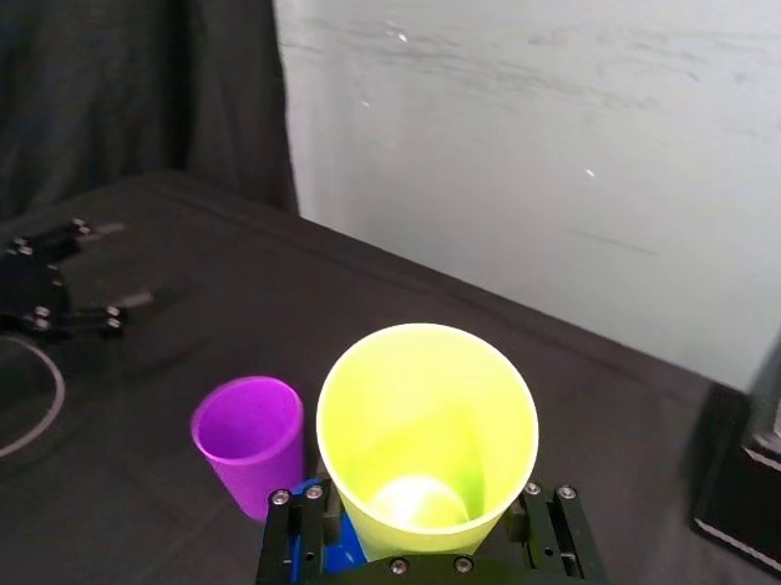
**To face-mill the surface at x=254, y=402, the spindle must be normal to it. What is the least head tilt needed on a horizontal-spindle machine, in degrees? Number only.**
11

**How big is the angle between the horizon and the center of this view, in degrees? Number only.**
37

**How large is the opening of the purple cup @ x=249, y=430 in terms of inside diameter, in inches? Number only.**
2

